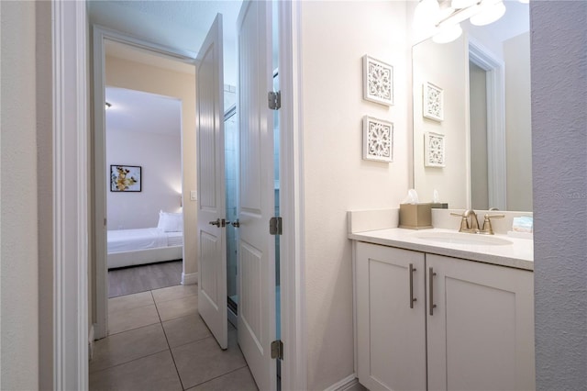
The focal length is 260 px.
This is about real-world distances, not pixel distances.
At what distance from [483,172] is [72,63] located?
1.89 metres

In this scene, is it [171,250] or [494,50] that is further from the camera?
[171,250]

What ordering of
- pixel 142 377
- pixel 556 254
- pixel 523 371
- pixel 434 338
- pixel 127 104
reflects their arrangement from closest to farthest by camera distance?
pixel 556 254 → pixel 523 371 → pixel 434 338 → pixel 142 377 → pixel 127 104

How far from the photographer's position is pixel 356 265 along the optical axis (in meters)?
1.34

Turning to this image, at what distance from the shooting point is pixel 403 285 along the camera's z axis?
1.11m

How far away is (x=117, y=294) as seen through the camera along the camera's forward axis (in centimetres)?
277

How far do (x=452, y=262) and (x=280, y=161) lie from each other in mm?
828

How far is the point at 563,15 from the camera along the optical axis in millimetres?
423

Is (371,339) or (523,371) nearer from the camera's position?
(523,371)

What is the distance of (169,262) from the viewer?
414cm

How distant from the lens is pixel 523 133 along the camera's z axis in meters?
1.29

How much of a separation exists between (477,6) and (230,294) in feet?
8.85

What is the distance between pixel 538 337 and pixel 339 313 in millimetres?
952

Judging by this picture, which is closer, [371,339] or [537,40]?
[537,40]

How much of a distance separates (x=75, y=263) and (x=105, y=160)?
158 centimetres

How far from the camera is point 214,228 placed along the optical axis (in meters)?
1.83

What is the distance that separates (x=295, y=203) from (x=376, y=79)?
91 centimetres

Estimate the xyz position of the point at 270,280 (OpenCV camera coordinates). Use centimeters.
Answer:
(-12, 42, 126)

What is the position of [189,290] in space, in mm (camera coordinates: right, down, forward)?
(-1170, 1067, 2887)

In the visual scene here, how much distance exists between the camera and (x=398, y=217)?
161 centimetres

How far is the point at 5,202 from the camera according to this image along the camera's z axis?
487 mm

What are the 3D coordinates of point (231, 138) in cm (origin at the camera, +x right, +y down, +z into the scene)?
(-60, -55, 247)

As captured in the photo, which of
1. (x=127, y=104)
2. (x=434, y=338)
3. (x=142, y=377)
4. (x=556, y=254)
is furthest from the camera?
(x=127, y=104)
